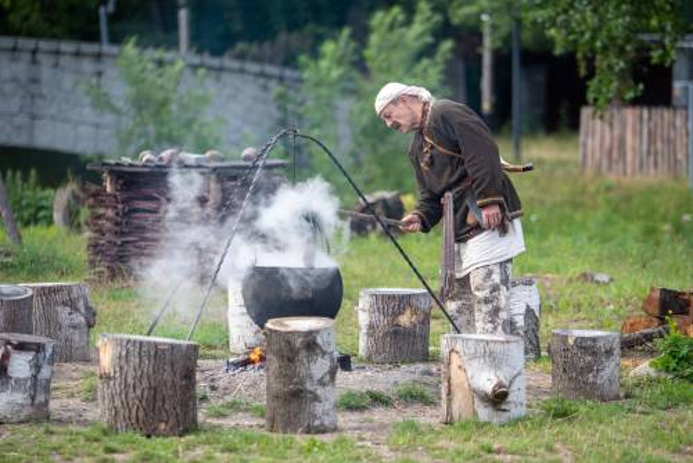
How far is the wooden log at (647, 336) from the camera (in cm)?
2000.0
